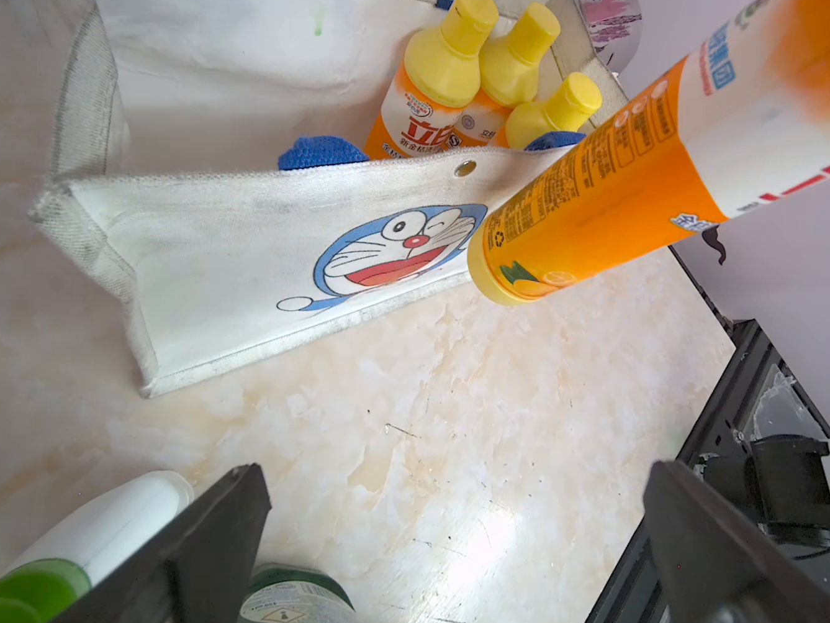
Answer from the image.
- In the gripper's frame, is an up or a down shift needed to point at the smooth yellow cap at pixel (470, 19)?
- up
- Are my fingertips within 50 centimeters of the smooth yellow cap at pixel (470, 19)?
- yes
